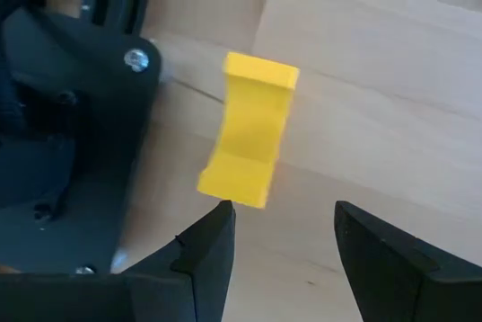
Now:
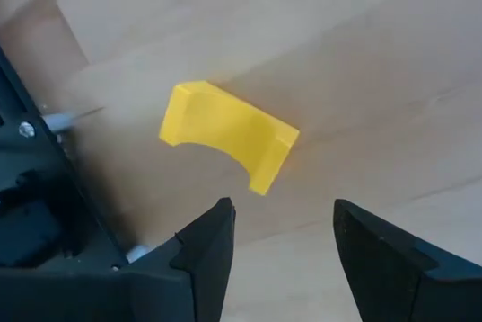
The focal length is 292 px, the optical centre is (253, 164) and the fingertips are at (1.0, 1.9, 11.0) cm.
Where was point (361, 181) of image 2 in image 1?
out of view
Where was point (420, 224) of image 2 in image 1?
out of view
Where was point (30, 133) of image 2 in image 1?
[136, 66]
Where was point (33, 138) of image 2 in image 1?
[134, 72]
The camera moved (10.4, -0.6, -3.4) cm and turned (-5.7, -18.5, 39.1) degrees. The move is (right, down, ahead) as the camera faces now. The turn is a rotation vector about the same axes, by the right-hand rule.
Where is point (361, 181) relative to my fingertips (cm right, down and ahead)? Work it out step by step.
Match in image 1: out of view, so can't triangulate
Depth ≈ 15.4 cm
Right of the camera = (x − centre x) × depth ÷ focal length = (361 − 253) × 15.4 ÷ 292 = 5.7 cm
Down from the camera = (y − centre y) × depth ÷ focal length = (181 − 164) × 15.4 ÷ 292 = 0.9 cm
Offset = (right, down, depth) − fingertips = (5.7, 0.9, 15.4) − (1.0, 1.9, 11.0) = (4.7, -1.0, 4.4) cm
Between the fingers? no
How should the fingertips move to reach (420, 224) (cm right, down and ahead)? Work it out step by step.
Match in image 1: out of view, so can't triangulate
Depth ≈ 15.3 cm
Right of the camera ≈ 8.9 cm
Down from the camera ≈ 3.2 cm
Offset = (right, down, depth) − fingertips = (8.9, 3.2, 15.3) − (1.0, 1.9, 11.0) = (7.9, 1.3, 4.3) cm
Between the fingers? no
